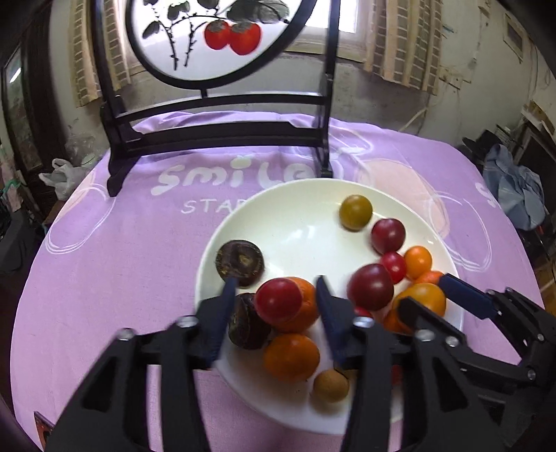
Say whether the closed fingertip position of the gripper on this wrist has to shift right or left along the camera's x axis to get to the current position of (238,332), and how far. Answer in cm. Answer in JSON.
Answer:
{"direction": "left", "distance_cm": 2.5}

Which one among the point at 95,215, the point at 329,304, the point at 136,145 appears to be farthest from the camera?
the point at 136,145

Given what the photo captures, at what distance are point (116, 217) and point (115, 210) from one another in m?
0.020

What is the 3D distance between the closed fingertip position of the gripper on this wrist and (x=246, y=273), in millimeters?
51

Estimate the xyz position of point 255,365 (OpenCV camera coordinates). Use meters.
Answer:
(-0.015, 0.104, 0.139)

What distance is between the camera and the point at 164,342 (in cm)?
6.2

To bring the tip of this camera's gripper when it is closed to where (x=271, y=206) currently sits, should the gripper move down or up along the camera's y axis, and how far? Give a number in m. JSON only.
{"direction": "up", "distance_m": 0.060}

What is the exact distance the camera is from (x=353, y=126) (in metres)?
0.394

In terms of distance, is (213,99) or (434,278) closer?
(434,278)

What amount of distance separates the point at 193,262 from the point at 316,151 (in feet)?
0.755

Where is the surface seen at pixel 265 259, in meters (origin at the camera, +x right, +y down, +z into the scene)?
(-0.009, 0.030, 0.208)

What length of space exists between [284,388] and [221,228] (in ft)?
0.493

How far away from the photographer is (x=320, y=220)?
239 millimetres

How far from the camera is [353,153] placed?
333 mm

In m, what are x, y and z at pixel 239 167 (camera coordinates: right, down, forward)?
(-0.052, -0.090, 0.304)

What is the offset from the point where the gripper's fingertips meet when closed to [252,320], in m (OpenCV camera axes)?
(-0.015, 0.027, 0.004)

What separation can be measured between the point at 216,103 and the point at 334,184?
197 mm

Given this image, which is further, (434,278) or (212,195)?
(212,195)

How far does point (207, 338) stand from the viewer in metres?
0.072

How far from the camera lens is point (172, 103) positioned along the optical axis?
0.817ft

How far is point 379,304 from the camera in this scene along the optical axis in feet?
0.498

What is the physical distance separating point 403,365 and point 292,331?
90mm

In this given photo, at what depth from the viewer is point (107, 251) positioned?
0.678 feet

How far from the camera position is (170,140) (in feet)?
0.987

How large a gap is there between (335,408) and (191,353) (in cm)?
13.0

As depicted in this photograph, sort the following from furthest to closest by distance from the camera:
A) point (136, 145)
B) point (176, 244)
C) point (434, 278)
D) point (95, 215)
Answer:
point (136, 145)
point (95, 215)
point (176, 244)
point (434, 278)

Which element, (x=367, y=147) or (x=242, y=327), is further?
(x=367, y=147)
